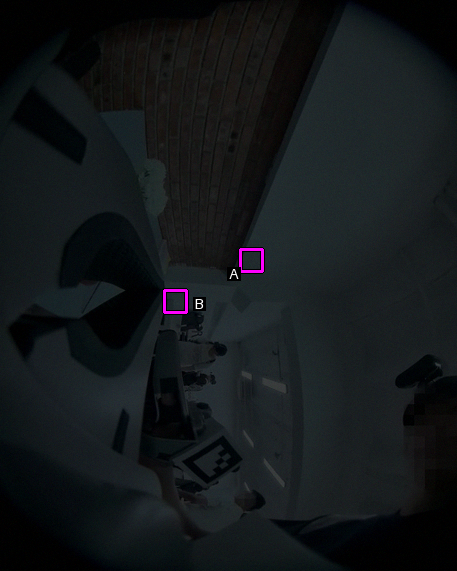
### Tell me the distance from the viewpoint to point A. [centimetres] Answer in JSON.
{"result_cm": 112.1}

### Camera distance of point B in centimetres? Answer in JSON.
{"result_cm": 174.1}

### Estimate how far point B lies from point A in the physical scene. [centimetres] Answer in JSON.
{"result_cm": 118.3}

